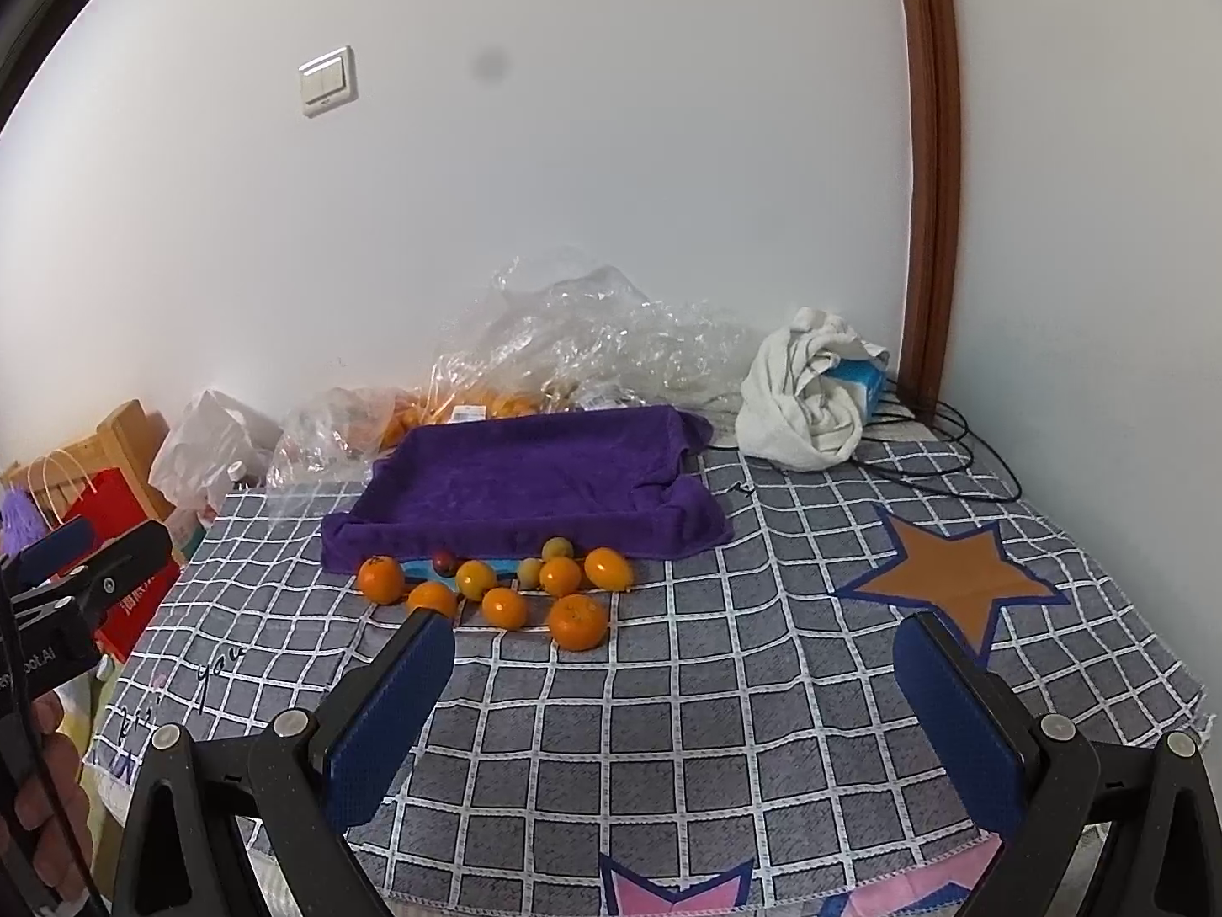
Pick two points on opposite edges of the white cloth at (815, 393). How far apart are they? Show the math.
Physical span ≈ 13.0 cm
Opposite edges: (750, 370), (859, 409)
Span in the image = √((859 − 750)² + (409 − 370)²) = 116 px
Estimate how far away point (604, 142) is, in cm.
56.5
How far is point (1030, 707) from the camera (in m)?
0.26
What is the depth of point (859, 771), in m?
0.25
